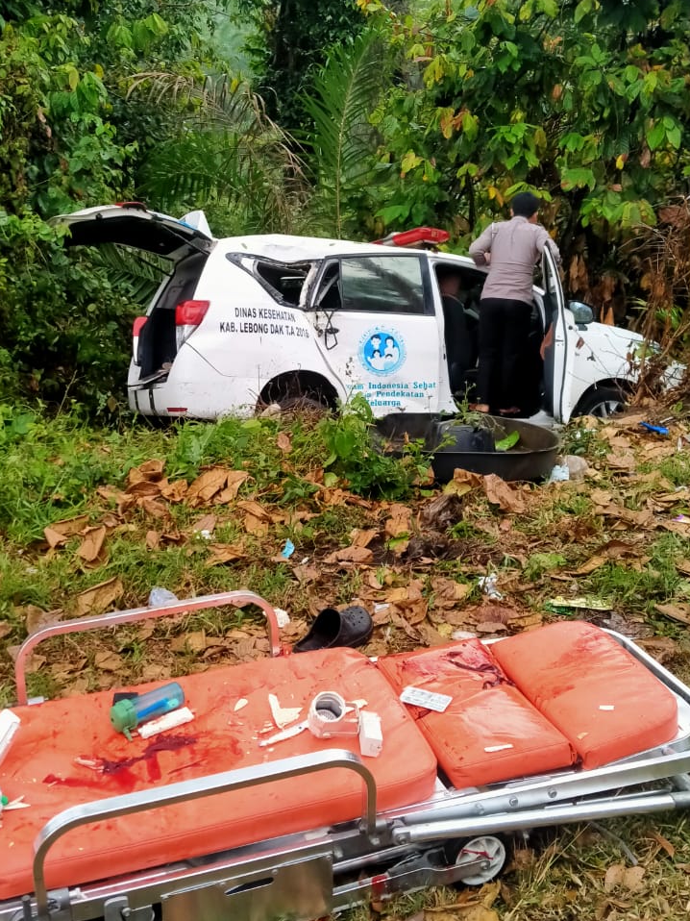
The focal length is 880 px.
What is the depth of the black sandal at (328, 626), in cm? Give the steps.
Endpoints: (295, 644), (370, 637)
True size ≈ 30.6 cm
Size in pixels = √((370 − 295)² + (644 − 637)²) = 75 px
Distance from the camera = focal length × true size ÷ size in pixels = 880 × 30.6 ÷ 75 = 359.0 cm
